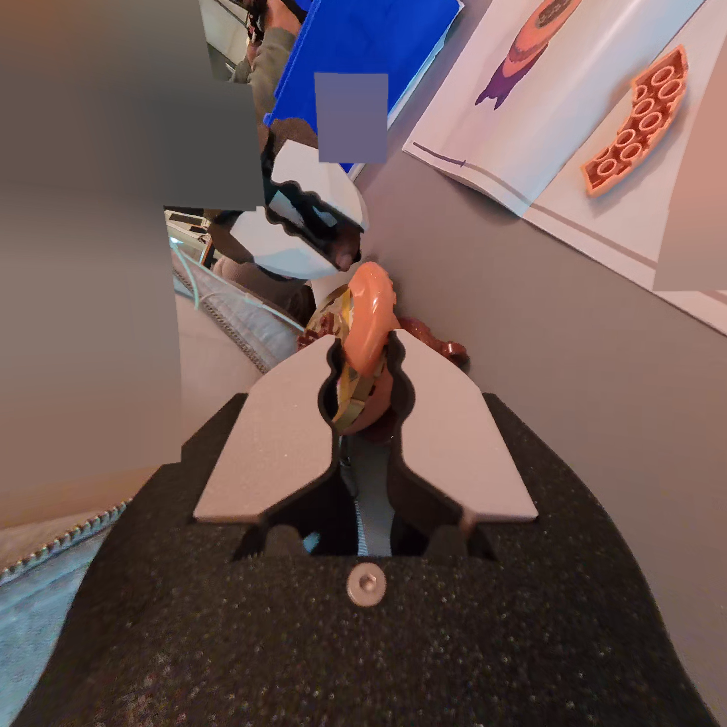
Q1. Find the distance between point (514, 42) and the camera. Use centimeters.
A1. That's 21.2 centimeters.

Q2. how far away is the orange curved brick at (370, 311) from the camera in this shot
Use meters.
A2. It's about 0.130 meters away.

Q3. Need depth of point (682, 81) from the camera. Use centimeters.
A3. It's 11.5 centimeters away.

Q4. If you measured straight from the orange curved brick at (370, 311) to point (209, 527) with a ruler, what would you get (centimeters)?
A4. That's roughly 9.2 centimeters.

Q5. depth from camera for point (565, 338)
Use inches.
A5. Its depth is about 5.2 inches.

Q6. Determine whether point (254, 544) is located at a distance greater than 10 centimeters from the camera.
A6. nope

